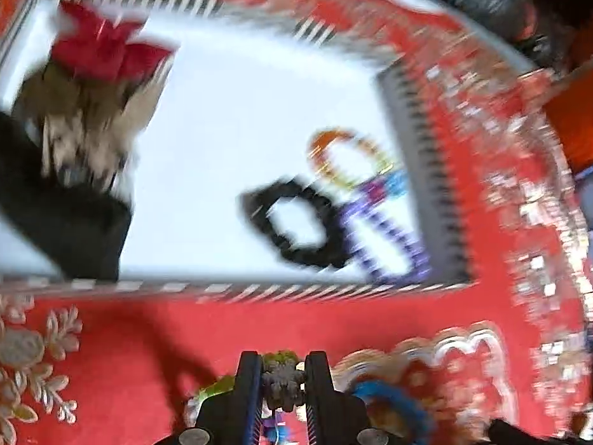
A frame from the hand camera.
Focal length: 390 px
### Judging by the image, how wide do you think the black scrunchie seen at [259, 201] is? No need to be exact. Use a full sentence.
The true width of the black scrunchie seen at [259, 201] is 69 millimeters.

### What's the z-distance of the red bow seen at [96, 49] from the camera? No need to be exact. Use a full sentence.
Measured from the camera, the red bow seen at [96, 49] is 179 millimeters away.

### Find the distance between the black scrunchie seen at [259, 201] and the camera. No need to be exact. Use a full sentence.
The black scrunchie seen at [259, 201] lies at roughly 234 millimeters from the camera.

